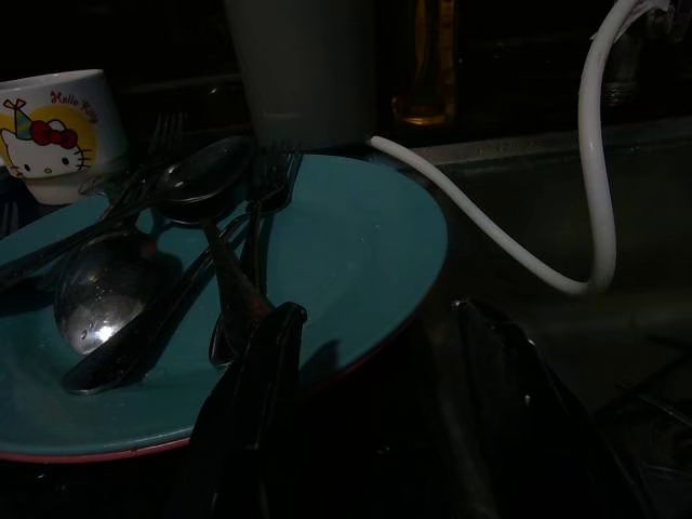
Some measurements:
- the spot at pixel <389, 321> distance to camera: 5 inches
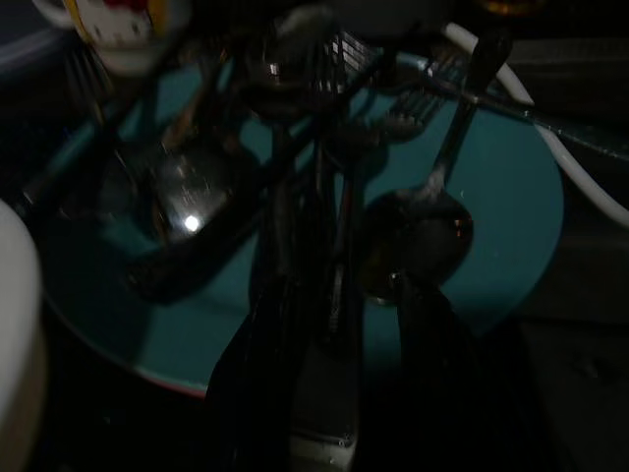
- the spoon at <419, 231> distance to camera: 6 inches
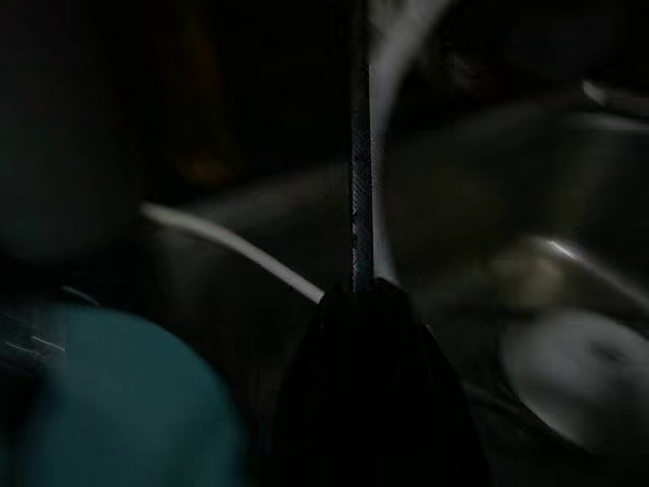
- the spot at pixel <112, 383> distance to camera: 7 inches
